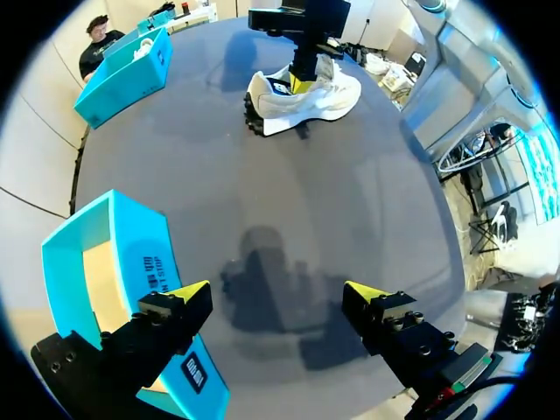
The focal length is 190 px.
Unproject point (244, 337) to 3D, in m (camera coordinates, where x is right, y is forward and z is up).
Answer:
(-0.056, 0.253, -0.203)

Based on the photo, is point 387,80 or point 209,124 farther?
point 387,80

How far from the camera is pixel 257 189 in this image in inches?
12.34

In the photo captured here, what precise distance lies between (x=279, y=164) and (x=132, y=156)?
344 mm

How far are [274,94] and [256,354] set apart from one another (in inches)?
17.17

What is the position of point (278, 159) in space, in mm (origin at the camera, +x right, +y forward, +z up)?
(1, 330, 100)

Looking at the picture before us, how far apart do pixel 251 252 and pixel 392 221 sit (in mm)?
274

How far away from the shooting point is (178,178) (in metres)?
0.309

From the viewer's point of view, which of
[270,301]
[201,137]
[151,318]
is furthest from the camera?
[201,137]

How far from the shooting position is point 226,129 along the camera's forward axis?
1.116ft

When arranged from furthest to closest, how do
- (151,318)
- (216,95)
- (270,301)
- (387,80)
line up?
1. (387,80)
2. (216,95)
3. (270,301)
4. (151,318)

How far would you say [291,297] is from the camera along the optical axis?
0.275 metres

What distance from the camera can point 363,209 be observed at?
1.043 feet

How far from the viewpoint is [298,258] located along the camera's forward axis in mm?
291

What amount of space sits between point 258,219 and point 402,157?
0.364m

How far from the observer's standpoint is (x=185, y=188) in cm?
30.5

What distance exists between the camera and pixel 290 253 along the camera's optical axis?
29.2cm

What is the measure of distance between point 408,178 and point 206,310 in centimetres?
44.7

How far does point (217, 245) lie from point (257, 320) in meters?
0.140

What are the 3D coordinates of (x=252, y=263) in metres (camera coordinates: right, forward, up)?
(-0.041, 0.284, -0.078)

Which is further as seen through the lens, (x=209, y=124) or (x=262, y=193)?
(x=209, y=124)

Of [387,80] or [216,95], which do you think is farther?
[387,80]

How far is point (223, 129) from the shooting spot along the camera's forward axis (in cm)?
34.0
